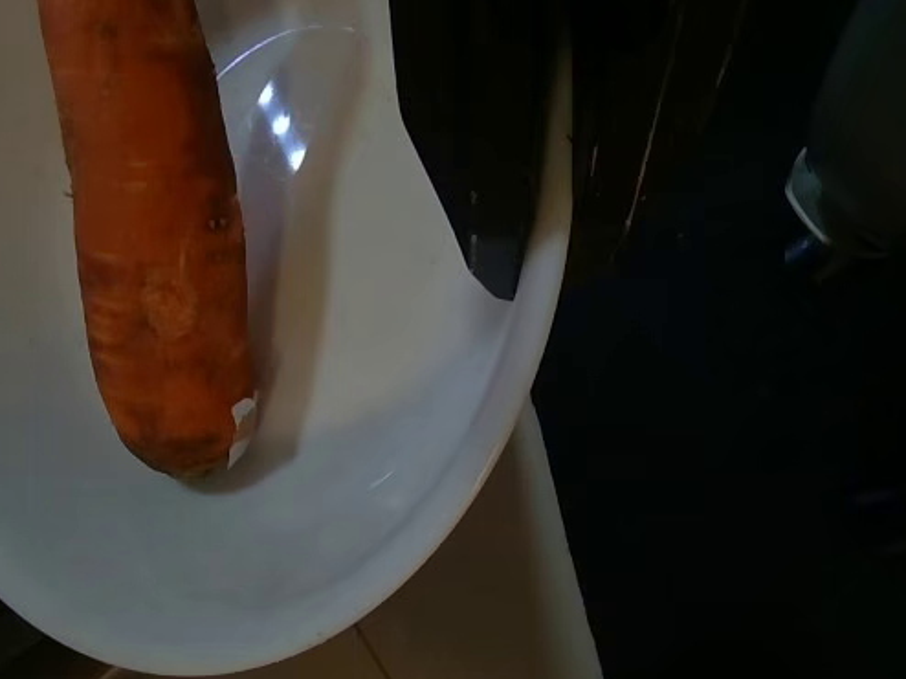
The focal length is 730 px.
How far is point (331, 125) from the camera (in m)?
0.143
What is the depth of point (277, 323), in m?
0.144
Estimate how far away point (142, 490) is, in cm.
14.2
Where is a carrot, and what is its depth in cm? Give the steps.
Location: (142, 202)
Edge pixels: (75, 208), (236, 183)
Span in the image = sqrt((236 - 75)^2 + (208 - 183)^2) = 163 px
Real span ≈ 2.7 cm
Distance = focal length * real span / span in the image = 730 * 2.7 / 163 = 12.1 cm
